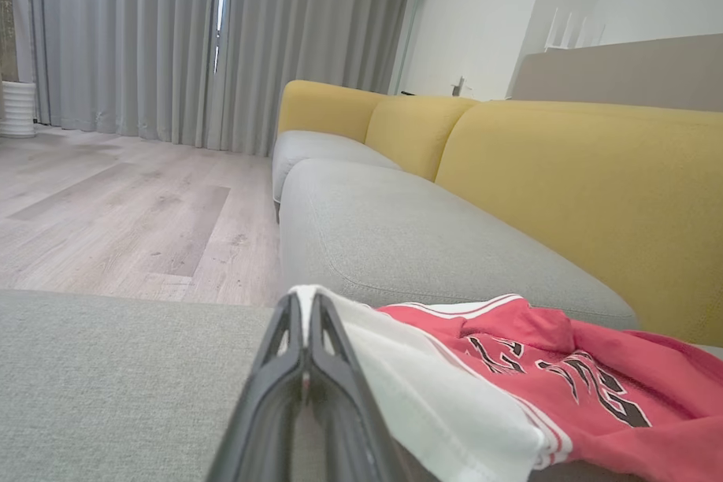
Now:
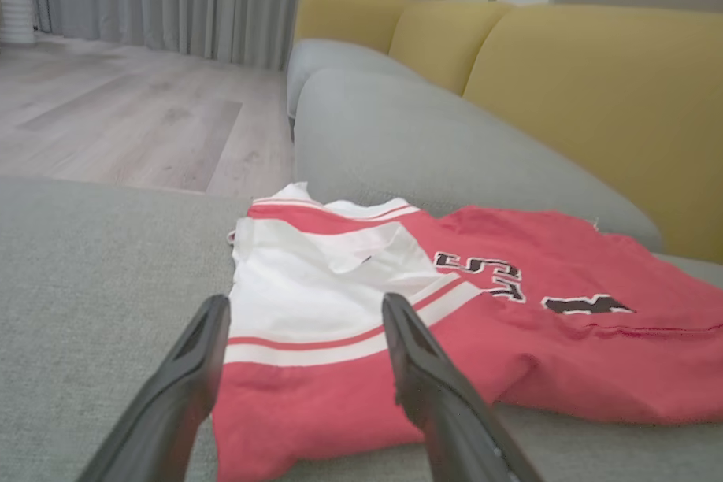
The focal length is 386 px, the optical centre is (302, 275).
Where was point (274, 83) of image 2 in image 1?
[260, 168]
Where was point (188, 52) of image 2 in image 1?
[180, 142]
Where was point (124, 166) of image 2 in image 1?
[113, 253]
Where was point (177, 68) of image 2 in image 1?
[169, 157]
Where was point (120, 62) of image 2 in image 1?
[115, 152]
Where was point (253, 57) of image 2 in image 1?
[241, 145]
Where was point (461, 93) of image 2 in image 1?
[433, 179]
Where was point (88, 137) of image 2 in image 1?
[79, 225]
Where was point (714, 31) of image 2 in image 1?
[657, 125]
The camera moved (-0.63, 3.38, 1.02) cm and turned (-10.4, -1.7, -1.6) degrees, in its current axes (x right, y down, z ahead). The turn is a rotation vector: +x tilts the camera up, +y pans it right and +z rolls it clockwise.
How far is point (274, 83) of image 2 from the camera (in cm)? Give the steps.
In image 1: (260, 168)
Lens distortion: small
Corrected for the turn = (260, 168) rotated by (10.4, 1.7, 1.6) degrees = (273, 87)
Disparity in y = 87 - 83 = 4 px, too small to triangulate
Estimated depth ~ 271.3 cm
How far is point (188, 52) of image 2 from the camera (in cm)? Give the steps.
In image 1: (180, 142)
Lens distortion: small
Corrected for the turn = (180, 142) rotated by (10.4, 1.7, 1.6) degrees = (188, 56)
Disparity in y = 56 - 52 = 4 px, too small to triangulate
Estimated depth ~ 311.6 cm
